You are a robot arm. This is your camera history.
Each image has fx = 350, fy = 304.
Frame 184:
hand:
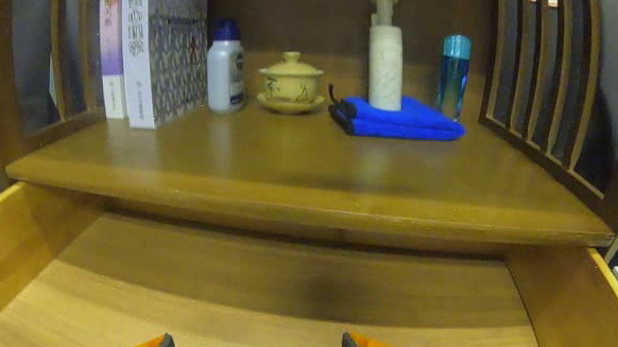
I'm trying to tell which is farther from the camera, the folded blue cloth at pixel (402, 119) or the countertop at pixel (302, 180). the folded blue cloth
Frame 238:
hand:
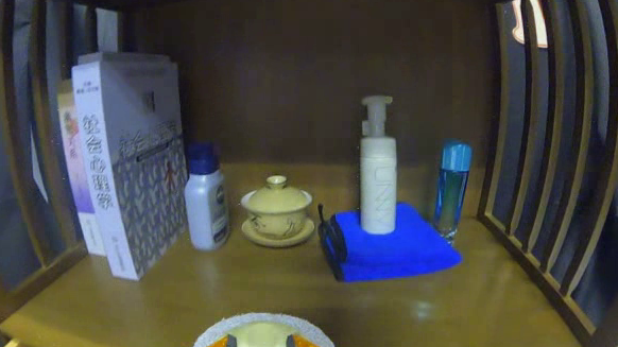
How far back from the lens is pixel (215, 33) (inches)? 17.4 in
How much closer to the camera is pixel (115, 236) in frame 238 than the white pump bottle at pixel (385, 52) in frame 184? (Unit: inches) 4.5 in
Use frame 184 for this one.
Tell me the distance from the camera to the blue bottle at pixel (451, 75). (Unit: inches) 15.8 in
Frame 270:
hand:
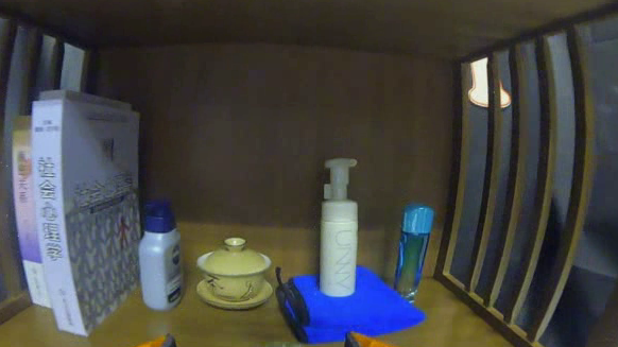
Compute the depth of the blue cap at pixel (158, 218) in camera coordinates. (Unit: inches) 12.5 in
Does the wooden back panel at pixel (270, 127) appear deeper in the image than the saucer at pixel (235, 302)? yep
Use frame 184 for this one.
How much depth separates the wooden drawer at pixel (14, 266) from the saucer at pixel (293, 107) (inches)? 7.7 in
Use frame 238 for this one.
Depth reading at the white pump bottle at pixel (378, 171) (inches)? 15.4 in
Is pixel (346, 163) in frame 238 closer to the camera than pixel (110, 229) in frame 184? nope
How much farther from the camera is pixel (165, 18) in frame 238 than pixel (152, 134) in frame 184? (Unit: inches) 4.2 in
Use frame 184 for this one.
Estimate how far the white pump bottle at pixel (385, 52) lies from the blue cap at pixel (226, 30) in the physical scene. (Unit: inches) 7.7 in
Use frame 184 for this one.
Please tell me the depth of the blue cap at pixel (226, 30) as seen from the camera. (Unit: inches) 14.6 in
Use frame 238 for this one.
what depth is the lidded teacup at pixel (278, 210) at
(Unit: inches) 14.4 in
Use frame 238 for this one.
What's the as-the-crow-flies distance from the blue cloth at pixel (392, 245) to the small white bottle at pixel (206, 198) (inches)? 8.2 in
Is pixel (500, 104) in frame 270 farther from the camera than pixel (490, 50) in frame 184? nope
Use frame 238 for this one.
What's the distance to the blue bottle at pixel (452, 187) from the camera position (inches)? 15.0 in
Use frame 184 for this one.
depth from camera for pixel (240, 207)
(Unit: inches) 8.3 in
